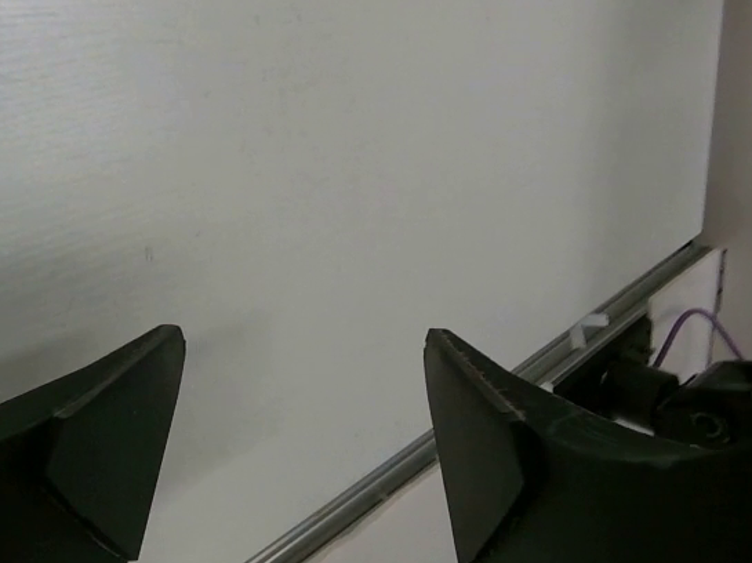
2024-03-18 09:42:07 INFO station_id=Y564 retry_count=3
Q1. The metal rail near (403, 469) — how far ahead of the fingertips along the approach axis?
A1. about 0.064 m

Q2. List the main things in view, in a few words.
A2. White board, metal rail, dark gripper fingers, purple cable, black equipment

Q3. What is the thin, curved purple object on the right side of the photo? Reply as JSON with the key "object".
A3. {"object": "cable"}

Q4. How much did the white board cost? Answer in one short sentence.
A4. I can't tell its price from the photo.

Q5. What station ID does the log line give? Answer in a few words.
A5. Y564

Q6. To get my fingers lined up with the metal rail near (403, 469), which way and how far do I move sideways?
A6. right: 0.067 m

